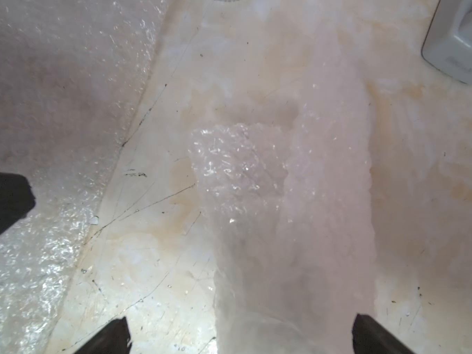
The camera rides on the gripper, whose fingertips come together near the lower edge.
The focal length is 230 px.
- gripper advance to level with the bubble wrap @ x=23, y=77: 14 centimeters.
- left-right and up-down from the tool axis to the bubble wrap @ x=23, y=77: 16 centimeters left; 9 centimeters up.
